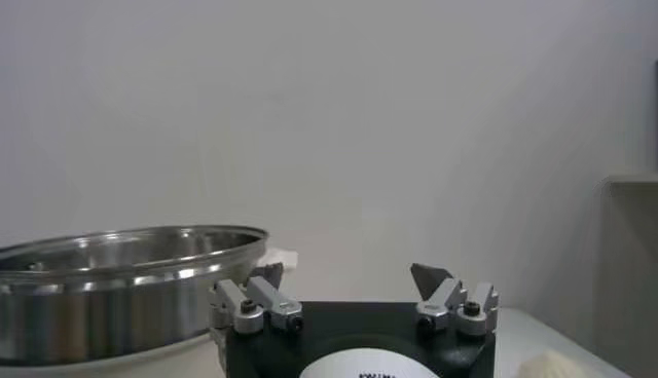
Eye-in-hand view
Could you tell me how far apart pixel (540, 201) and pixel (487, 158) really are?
0.16 meters

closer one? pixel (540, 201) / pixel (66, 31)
pixel (66, 31)

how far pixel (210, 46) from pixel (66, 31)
0.27 meters

